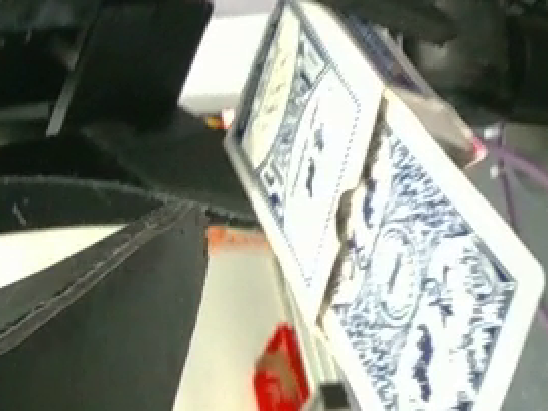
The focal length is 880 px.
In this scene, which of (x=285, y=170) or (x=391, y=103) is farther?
(x=285, y=170)

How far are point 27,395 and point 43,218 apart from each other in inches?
6.15

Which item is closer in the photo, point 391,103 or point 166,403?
point 166,403

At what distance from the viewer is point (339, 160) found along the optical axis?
0.676 feet

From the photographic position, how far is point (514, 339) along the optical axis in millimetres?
149

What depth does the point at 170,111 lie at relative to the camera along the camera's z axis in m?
0.293

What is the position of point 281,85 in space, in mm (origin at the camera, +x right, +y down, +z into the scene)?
(2, -33, 243)

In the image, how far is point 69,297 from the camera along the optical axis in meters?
0.107

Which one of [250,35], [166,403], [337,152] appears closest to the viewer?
[166,403]

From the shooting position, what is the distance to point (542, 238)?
59.1 cm

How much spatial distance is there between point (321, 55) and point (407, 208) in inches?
2.24

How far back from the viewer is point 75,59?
25.6 cm

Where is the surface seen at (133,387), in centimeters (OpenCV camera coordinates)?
(-1.8, 2.4, 12.6)

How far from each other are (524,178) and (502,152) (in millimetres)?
27

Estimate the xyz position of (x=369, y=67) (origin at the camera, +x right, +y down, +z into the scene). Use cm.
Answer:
(2.2, -3.1, 19.6)

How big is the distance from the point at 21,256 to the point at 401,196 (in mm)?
2659

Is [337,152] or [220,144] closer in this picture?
[337,152]

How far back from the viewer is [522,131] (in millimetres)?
611

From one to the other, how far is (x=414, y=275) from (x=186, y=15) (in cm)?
13.2

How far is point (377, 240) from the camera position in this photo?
193 millimetres

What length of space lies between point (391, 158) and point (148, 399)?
0.078m

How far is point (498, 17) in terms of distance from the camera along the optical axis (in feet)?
1.607

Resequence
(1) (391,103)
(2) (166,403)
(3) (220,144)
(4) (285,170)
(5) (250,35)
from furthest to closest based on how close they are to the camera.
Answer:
1. (5) (250,35)
2. (3) (220,144)
3. (4) (285,170)
4. (1) (391,103)
5. (2) (166,403)
